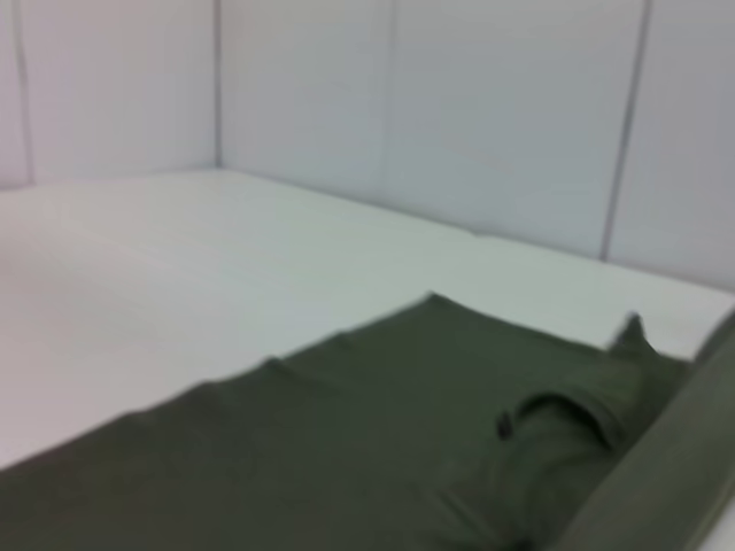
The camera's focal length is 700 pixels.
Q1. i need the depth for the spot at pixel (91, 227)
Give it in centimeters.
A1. 91.6 cm from the camera.

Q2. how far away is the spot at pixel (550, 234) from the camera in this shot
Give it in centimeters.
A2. The camera is 102.0 cm from the spot at pixel (550, 234).

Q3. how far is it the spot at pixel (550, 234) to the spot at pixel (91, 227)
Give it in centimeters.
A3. My estimate is 63.5 cm.

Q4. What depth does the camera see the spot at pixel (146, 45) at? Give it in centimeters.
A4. The spot at pixel (146, 45) sits about 120.0 cm away.

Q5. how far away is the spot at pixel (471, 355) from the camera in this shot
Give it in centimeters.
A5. The camera is 61.9 cm from the spot at pixel (471, 355).

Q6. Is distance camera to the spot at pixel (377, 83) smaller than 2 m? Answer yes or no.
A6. Yes

